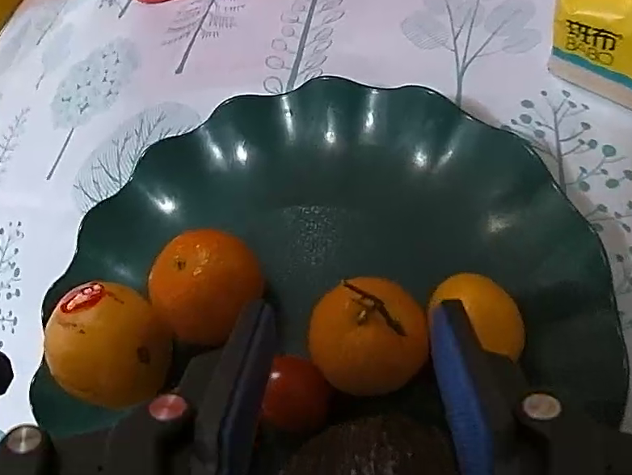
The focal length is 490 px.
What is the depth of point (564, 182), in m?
0.194
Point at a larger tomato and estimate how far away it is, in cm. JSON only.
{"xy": [298, 396], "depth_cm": 15.1}
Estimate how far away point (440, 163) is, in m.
0.195
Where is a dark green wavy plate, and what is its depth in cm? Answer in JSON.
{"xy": [339, 180], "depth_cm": 21.3}
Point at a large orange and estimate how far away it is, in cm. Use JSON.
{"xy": [365, 355], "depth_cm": 14.5}
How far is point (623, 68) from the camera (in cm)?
18.5
